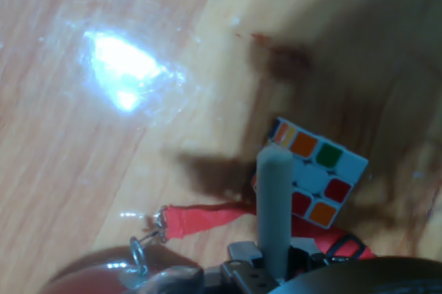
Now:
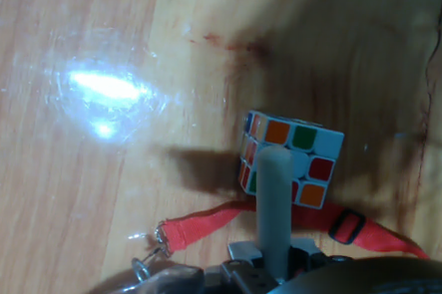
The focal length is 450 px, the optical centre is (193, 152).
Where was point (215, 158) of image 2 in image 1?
[231, 157]
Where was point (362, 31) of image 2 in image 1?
[407, 65]
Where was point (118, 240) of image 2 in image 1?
[117, 215]
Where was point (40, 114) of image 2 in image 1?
[71, 72]
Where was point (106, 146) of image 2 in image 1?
[127, 119]
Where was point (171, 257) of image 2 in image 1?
[166, 243]
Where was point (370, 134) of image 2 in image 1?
[389, 167]
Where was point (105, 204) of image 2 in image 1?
[113, 176]
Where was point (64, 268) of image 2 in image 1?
[58, 229]
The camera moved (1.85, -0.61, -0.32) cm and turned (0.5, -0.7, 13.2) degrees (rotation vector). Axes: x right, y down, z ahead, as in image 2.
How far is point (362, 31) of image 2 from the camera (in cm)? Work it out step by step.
Match in image 1: (407, 65)
Lens distortion: small
Corrected for the turn = (407, 65) rotated by (-0.5, 0.7, -13.2) degrees = (388, 21)
Shift in x = 388 - 362 = 26 px
Pixels from centre = 388 - 193 = 195 px
Depth = (focal length · move right - pixels from centre · move ahead) / shift = (450 · 1.85 - 195 · (-0.32)) / 26 = (832.5 - (-62.4)) / 26 = 894.9 / 26 = 34.4 cm
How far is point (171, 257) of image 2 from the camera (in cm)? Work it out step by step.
Match in image 1: (166, 243)
Lens distortion: small
Corrected for the turn = (166, 243) rotated by (-0.5, 0.7, -13.2) degrees = (193, 250)
Shift in x = 193 - 171 = 22 px
Pixels from centre = 193 - 193 = 0 px
Depth = (focal length · move right - pixels from centre · move ahead) / shift = (450 · 1.85 - 0 · (-0.32)) / 22 = (832.5 - 0) / 22 = 832.5 / 22 = 37.8 cm
